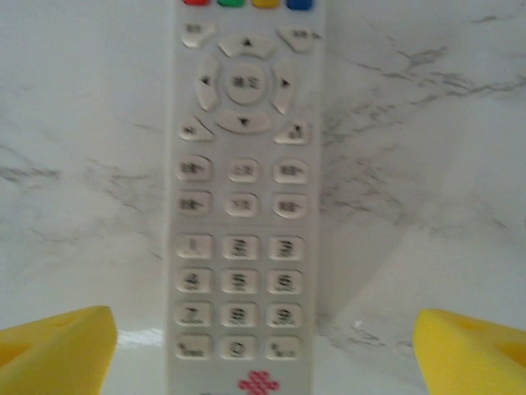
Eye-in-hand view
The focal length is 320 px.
finger alignment to the white remote control at (242, 258): Left: 7 millimetres and up: 13 millimetres.
range to the white remote control at (242, 258): 100 millimetres.
